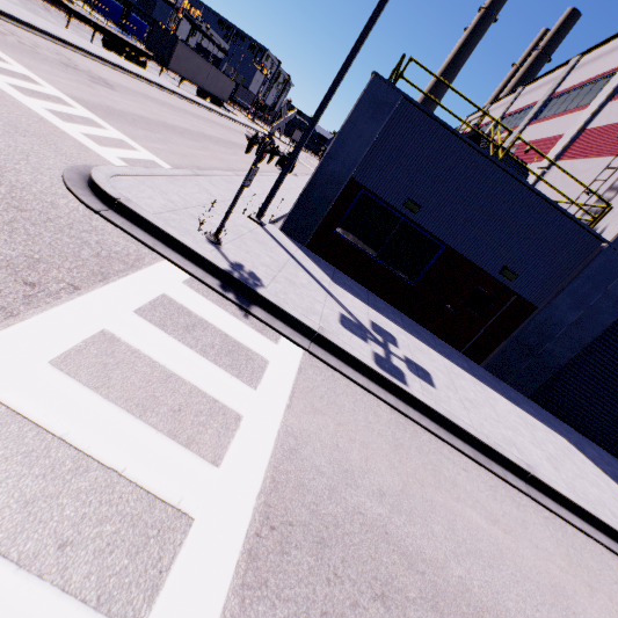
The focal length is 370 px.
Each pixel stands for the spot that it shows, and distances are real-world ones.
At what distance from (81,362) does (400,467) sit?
433 centimetres

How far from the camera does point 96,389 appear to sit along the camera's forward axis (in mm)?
3434

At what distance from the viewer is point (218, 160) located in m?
17.0

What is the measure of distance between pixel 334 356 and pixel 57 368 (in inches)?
179

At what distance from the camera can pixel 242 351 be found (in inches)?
212

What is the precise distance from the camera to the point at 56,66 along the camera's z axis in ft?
44.2

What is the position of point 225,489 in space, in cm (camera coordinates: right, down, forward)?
(-78, 167, 337)

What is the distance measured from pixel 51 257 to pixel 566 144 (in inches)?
796

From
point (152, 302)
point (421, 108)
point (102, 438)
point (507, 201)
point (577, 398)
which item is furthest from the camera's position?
point (577, 398)

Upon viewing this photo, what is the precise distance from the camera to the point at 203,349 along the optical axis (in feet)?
16.0

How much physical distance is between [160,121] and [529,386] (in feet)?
60.1

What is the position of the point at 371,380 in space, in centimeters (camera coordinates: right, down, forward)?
(116, 135, 700)

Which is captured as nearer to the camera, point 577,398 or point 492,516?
point 492,516

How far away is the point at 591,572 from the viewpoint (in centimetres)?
612

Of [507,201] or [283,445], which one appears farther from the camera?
[507,201]

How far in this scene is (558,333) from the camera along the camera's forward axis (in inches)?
459

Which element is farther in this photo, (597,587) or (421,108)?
(421,108)

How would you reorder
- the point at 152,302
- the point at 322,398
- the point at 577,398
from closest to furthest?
1. the point at 152,302
2. the point at 322,398
3. the point at 577,398

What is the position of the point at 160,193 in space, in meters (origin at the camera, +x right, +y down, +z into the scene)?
(-3.27, -2.54, 8.06)

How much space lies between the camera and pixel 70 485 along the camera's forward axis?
264 cm

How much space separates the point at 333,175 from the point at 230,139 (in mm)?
18617

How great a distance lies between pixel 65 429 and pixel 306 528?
2.35 m

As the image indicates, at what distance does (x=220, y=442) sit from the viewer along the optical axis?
379 cm
